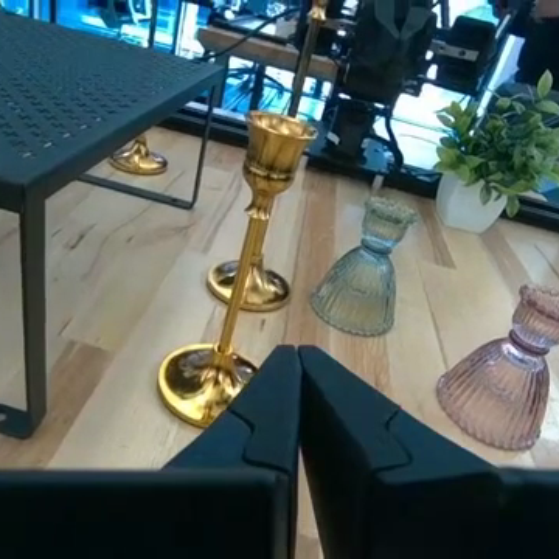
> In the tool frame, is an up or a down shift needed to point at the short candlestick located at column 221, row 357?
down
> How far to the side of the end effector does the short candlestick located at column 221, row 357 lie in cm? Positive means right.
-3.0
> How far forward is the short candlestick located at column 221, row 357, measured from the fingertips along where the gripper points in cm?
16.8
